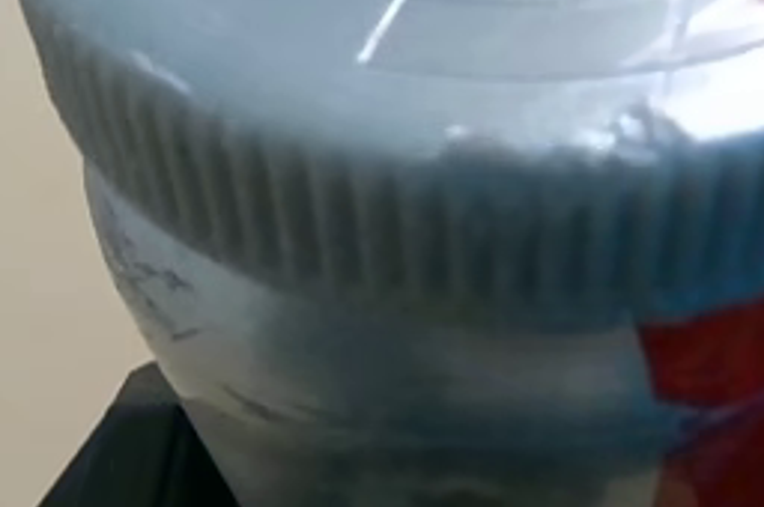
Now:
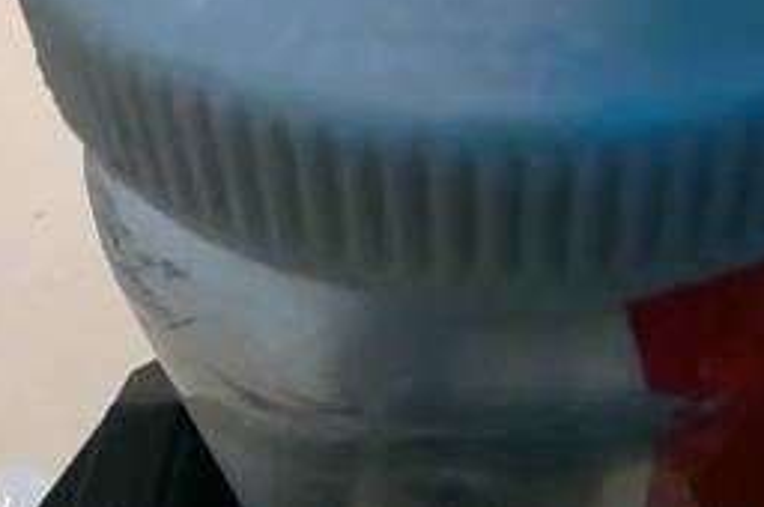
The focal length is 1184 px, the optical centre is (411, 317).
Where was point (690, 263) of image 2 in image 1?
on the gripper
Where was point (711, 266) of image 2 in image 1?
on the gripper
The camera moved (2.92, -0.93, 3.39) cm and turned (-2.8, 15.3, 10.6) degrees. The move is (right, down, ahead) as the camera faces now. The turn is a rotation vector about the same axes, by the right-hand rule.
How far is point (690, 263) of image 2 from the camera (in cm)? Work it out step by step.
Match in image 1: it moves with the camera, so can't triangulate
Estimated depth ≈ 5.8 cm
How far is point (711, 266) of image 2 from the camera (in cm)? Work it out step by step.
Match in image 1: it moves with the camera, so can't triangulate
Estimated depth ≈ 5.8 cm
